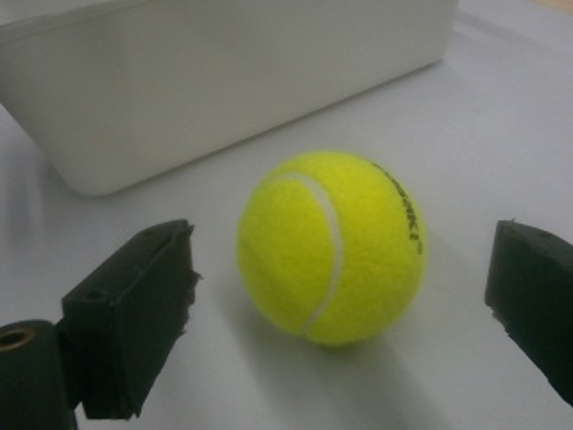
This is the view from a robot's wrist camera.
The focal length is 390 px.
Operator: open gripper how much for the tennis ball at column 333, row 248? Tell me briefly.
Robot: 2.4 inches or so.
